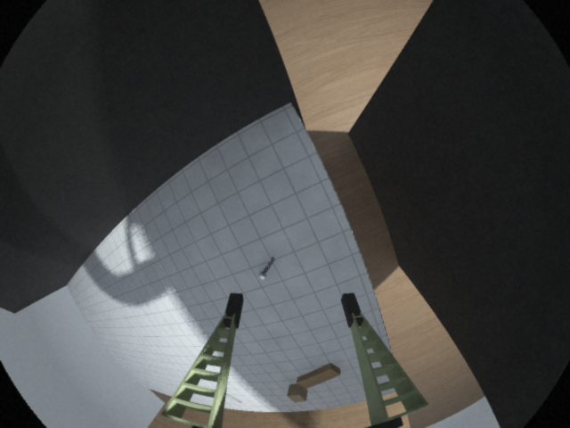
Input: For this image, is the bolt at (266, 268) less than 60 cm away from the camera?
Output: Yes
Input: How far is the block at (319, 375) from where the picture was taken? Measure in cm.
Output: 36.9 cm
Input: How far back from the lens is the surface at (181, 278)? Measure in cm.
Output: 39.9 cm
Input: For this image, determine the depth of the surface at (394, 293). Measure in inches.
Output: 43.9 in
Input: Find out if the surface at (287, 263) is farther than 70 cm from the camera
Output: No
